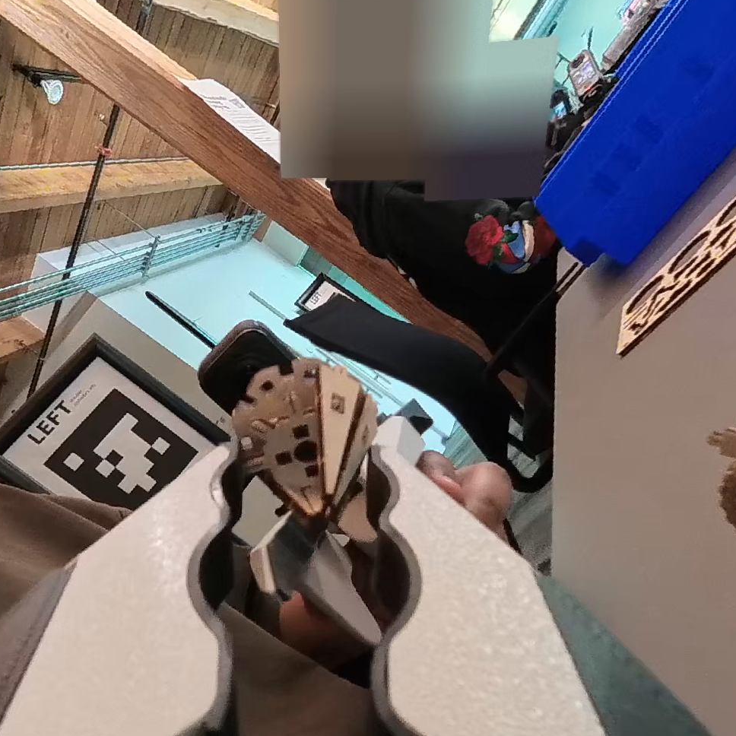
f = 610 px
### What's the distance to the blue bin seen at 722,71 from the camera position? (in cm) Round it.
approximately 56 cm

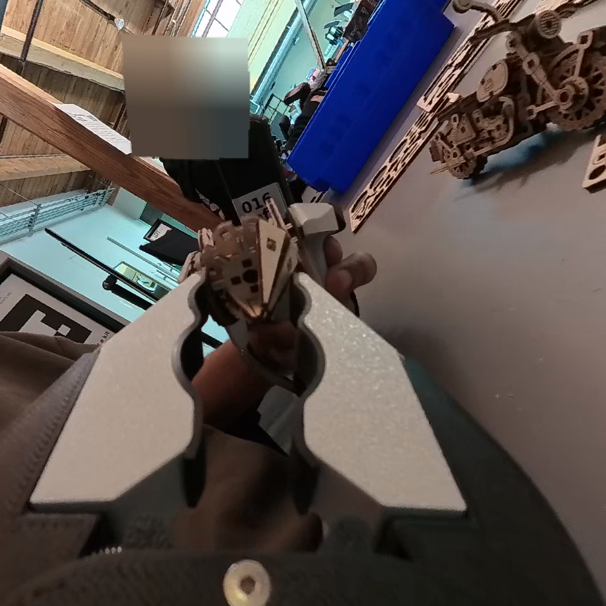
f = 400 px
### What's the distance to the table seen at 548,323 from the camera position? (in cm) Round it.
approximately 17 cm

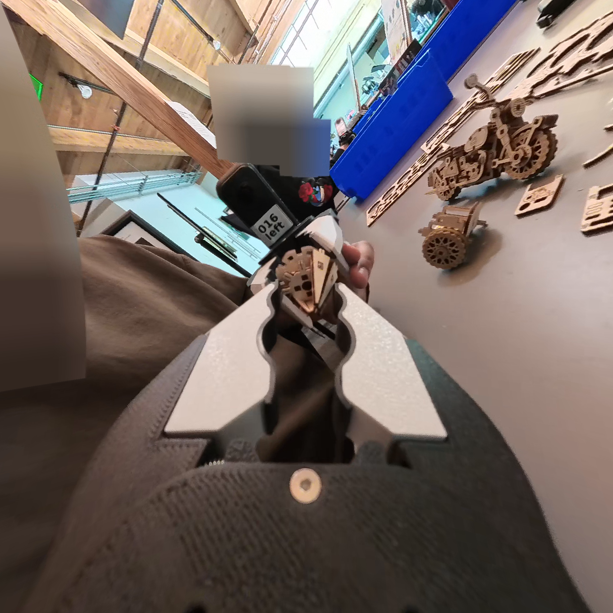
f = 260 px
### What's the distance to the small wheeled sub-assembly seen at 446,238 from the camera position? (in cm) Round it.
approximately 21 cm

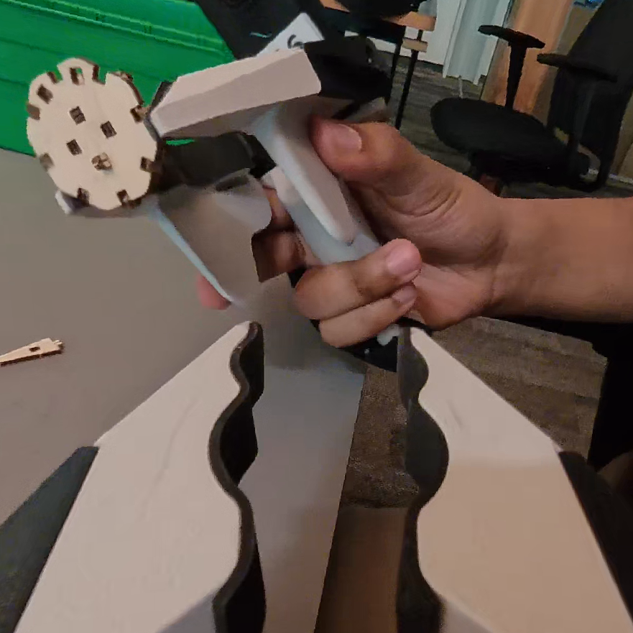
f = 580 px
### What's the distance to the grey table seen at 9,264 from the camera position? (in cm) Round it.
approximately 33 cm

